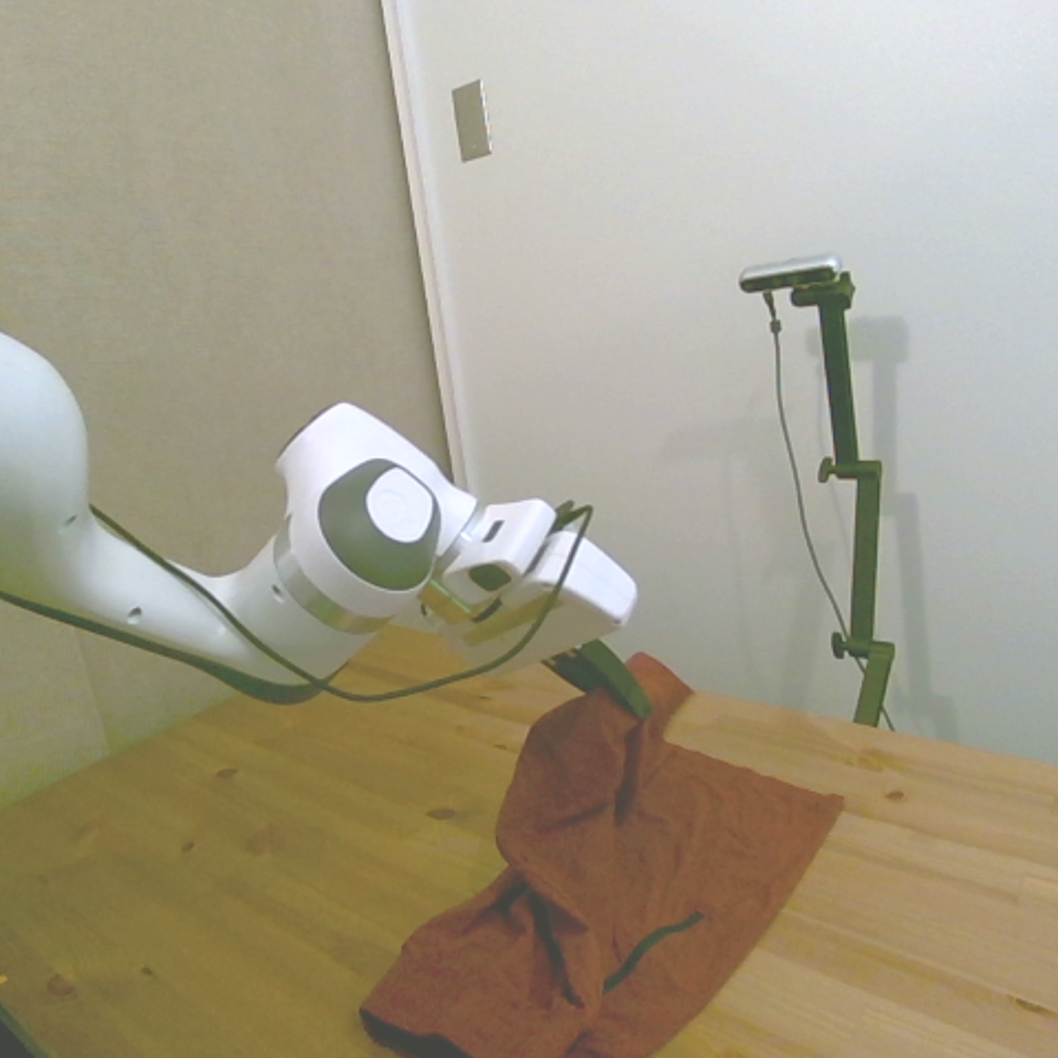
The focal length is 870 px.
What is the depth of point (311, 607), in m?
0.540
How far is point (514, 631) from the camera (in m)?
0.677
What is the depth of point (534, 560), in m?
0.604
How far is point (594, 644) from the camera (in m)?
0.681
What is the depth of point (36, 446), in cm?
41.0
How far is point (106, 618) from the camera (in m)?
0.515
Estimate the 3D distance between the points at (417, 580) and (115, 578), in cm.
17.9
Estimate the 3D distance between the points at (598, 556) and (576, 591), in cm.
3.3
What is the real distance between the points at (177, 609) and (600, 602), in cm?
27.5
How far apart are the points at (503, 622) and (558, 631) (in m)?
0.052
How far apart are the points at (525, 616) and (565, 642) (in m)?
0.036
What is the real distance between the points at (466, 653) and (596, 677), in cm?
11.7
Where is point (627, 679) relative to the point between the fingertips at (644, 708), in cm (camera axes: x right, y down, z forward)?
-1.6, -2.6, -1.6
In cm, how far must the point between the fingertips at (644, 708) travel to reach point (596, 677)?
5.6
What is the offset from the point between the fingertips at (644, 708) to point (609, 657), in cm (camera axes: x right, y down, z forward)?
-3.1, -4.5, -2.3
